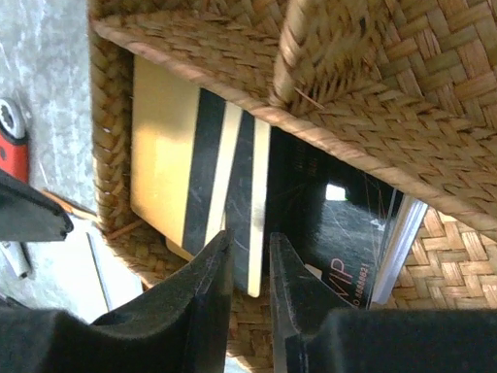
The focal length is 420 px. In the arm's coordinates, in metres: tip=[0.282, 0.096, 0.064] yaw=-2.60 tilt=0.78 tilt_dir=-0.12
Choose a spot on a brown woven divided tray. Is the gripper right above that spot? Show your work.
Brown woven divided tray: pixel (466, 70)
Where the gripper would land: (294, 212)
Error right in the image ≈ 0.049 m
Error up in the image ≈ 0.057 m
Image right, in the arm's axes = (cos(yaw), sin(yaw)) = (cos(-2.60), sin(-2.60)) = (-0.857, -0.516)
Image up, in the arm's axes = (-sin(yaw), cos(yaw)) = (0.516, -0.857)
Move = error right × image right + error up × image up = 0.049 × (-0.857, -0.516) + 0.057 × (0.516, -0.857) = (-0.013, -0.074) m
New position = tip + move = (0.282, 0.096) + (-0.013, -0.074) = (0.269, 0.022) m
Length of the move = √((-0.013)² + (-0.074)²) = 0.075 m
Lined up (within 0.02 m)? 0.075 ≥ 0.02, so no
